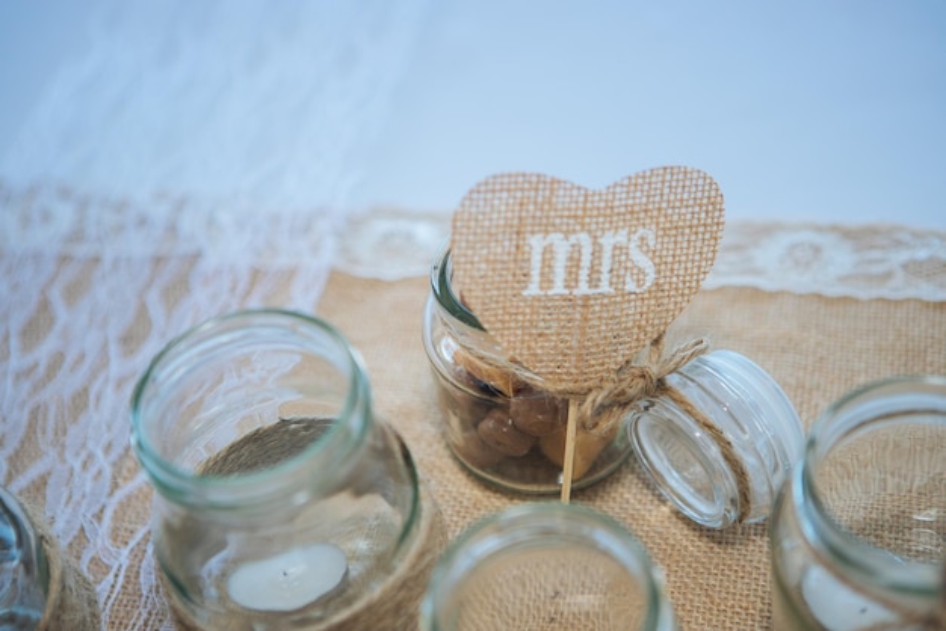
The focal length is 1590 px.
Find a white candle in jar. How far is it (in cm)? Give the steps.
Position in the image: (289, 578)
Endpoints: (230, 594), (346, 562)
Apparent size = sqrt((346 - 230)^2 + (594 - 562)^2) = 120 px
Physical size ≈ 3.6 cm
Depth = focal length * physical size / apparent size = 1590 * 3.6 / 120 = 47.7 cm
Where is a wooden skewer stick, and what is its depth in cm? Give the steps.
Position in the image: (570, 449)
Endpoints: (565, 503), (573, 399)
Apparent size = sqrt((573 - 565)^2 + (503 - 399)^2) = 104 px
Physical size ≈ 3.4 cm
Depth = focal length * physical size / apparent size = 1590 * 3.4 / 104 = 52.0 cm
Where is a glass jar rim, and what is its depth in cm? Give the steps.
Position in the image: (262, 477)
Endpoints: (141, 462), (358, 360)
Apparent size = sqrt((358 - 141)^2 + (462 - 360)^2) = 240 px
Physical size ≈ 6.8 cm
Depth = focal length * physical size / apparent size = 1590 * 6.8 / 240 = 45.0 cm
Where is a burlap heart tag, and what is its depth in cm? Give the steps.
Position in the image: (584, 266)
Endpoints: (463, 296), (720, 230)
Apparent size = sqrt((720 - 463)^2 + (296 - 230)^2) = 265 px
Physical size ≈ 8.6 cm
Depth = focal length * physical size / apparent size = 1590 * 8.6 / 265 = 51.6 cm
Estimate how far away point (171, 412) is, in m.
0.49
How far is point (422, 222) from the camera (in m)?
0.67
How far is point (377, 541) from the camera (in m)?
0.48
